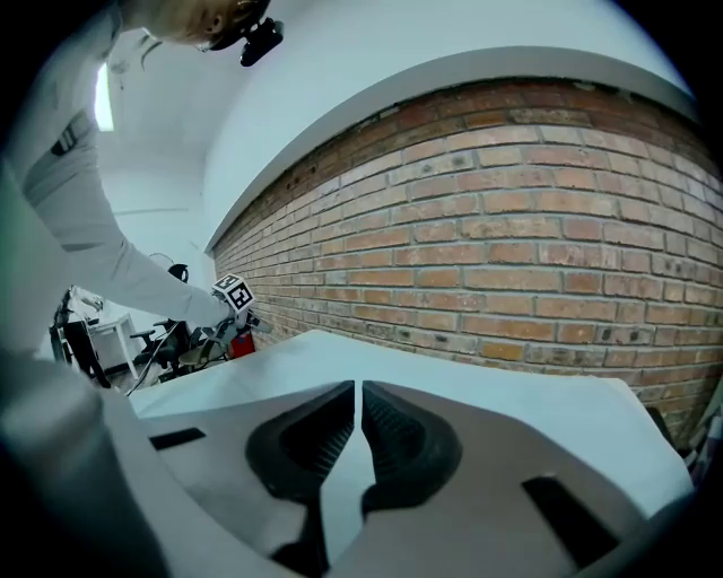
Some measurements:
### Quick one: depth of the point at 451,215, in mm?
about 369 mm

### Tell me the distance between the point at 435,189 and the point at 473,211. Give it in mm.
about 113 mm

### Work out how far the point at 435,189 is from the camera's viewpoint. Give it in mm.
about 375 mm

### Quick one: how much further out is the point at 411,341 than the point at 473,211, in mm?
about 158 mm

### How far is the point at 506,246 from where the picture was taken, in mm?
about 310 mm

